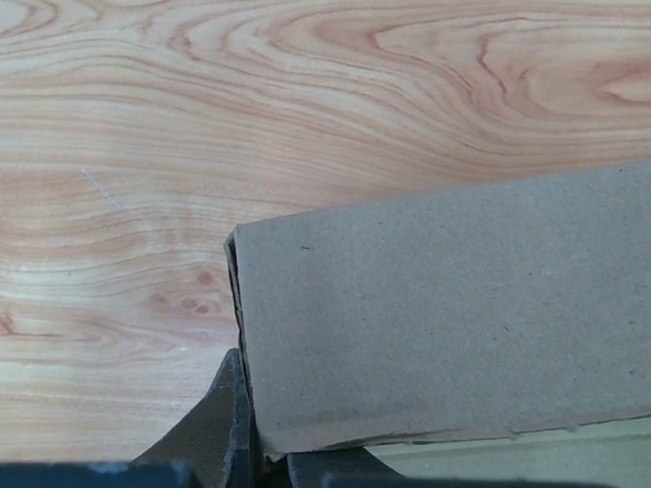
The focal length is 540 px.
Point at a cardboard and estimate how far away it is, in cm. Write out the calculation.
Position in the image: (530, 305)
Endpoints: (501, 184), (538, 429)
Size in the image = sqrt((538 - 501)**2 + (429 - 184)**2) = 248 px
Actual size ~ 4.5 cm
Depth = focal length * actual size / size in the image = 540 * 4.5 / 248 = 9.8 cm
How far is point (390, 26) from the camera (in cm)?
19.8
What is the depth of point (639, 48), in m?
0.188
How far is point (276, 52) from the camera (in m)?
0.201
